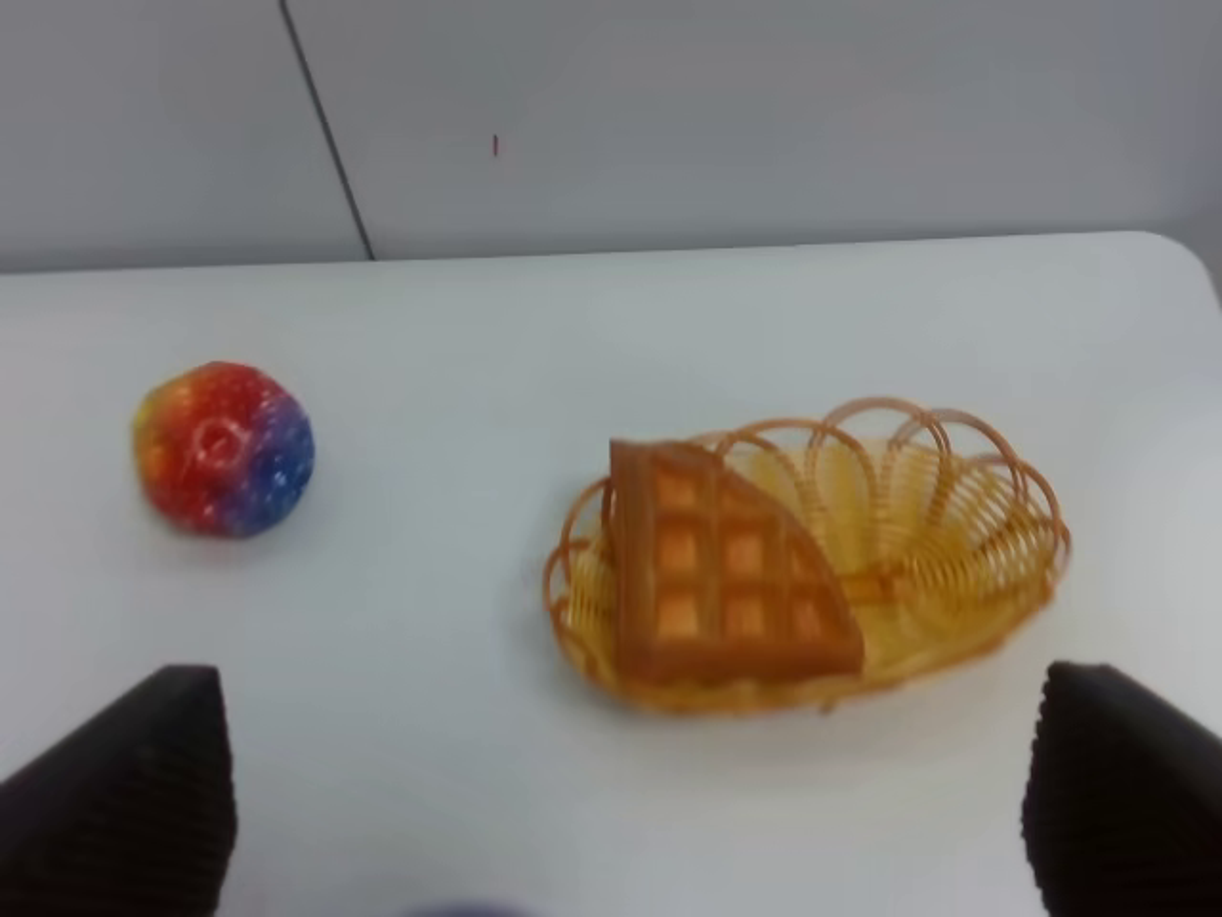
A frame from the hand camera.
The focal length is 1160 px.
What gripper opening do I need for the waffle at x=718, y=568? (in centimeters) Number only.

6.8

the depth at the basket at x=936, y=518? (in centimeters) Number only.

43.6

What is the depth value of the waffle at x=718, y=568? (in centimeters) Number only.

37.8

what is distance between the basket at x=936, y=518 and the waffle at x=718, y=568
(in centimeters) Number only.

10.5

